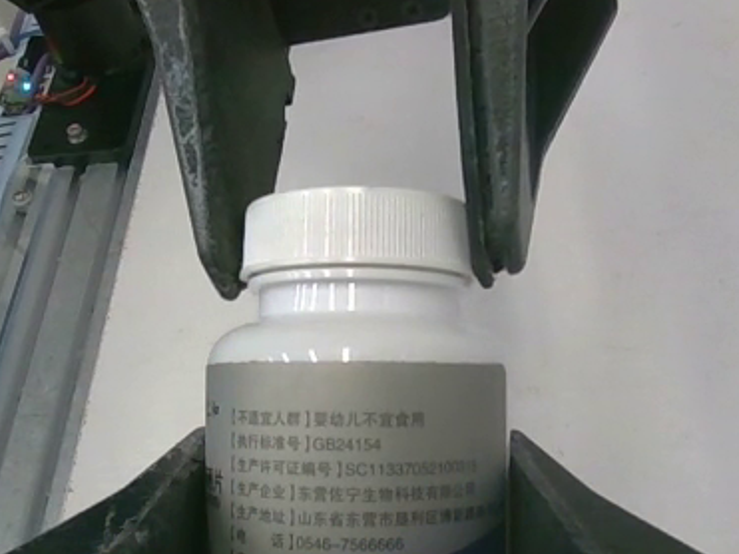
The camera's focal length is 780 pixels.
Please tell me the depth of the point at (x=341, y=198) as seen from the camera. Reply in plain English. The point at (x=341, y=198) sits about 115 mm away.
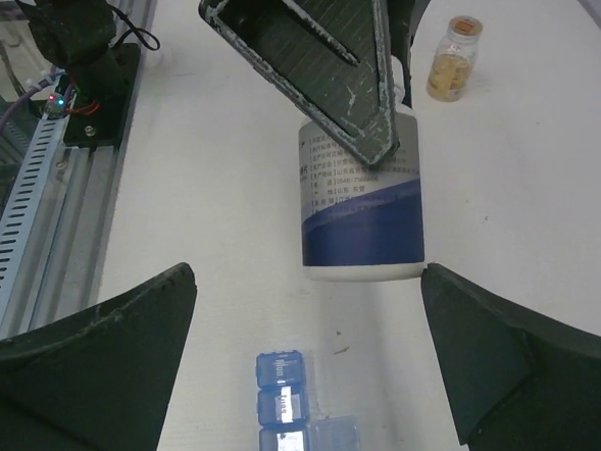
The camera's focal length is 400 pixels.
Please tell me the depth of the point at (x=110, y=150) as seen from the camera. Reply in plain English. The point at (x=110, y=150) sits about 499 mm away.
